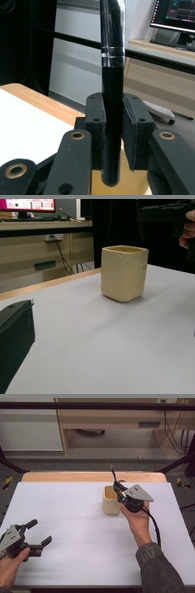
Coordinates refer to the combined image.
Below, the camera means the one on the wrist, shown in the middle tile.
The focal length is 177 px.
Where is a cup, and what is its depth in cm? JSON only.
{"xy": [124, 272], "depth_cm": 35.0}
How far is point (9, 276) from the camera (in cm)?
142.6
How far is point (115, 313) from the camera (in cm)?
34.8
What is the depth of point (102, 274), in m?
0.39
